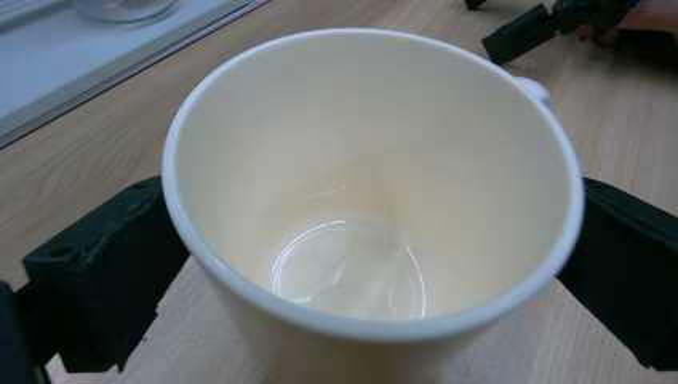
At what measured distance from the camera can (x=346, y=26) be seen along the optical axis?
281 mm

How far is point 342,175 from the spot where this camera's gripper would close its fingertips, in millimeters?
17

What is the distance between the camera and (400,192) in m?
0.134

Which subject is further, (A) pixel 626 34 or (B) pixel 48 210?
(A) pixel 626 34

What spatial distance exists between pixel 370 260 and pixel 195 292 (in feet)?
0.238

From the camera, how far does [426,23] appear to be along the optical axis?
292mm

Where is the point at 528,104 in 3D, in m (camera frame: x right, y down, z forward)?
(0.045, -0.021, 0.082)

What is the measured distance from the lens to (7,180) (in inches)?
6.69

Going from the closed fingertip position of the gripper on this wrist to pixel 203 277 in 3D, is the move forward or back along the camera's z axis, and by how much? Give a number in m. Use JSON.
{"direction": "forward", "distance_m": 0.034}

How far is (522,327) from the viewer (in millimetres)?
140

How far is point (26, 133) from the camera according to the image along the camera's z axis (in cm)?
18.7

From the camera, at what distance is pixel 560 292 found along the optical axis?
0.493 ft

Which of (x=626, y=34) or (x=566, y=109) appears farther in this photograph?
(x=626, y=34)

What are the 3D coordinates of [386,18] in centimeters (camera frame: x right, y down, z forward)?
(4.0, -14.8, 29.3)

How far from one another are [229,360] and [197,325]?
1.9 cm

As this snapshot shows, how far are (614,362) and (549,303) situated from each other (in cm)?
2.9

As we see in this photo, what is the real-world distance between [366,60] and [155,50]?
0.616 ft

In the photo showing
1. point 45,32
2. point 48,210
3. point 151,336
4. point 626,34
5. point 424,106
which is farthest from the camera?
point 626,34

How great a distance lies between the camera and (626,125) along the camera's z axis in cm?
22.1

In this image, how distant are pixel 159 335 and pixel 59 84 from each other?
0.517 ft

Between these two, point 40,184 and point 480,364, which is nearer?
point 480,364

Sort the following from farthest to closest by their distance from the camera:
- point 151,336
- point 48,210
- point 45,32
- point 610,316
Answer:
point 45,32
point 48,210
point 151,336
point 610,316

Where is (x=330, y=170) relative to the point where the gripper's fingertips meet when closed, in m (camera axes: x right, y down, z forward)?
(-0.013, -0.010, 0.010)

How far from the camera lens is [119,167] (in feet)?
0.586

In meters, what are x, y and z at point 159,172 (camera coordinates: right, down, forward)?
(-0.093, -0.011, 0.179)

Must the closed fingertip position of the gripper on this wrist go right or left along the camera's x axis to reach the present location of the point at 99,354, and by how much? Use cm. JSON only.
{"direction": "left", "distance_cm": 5.1}

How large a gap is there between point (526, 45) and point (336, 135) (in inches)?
7.42
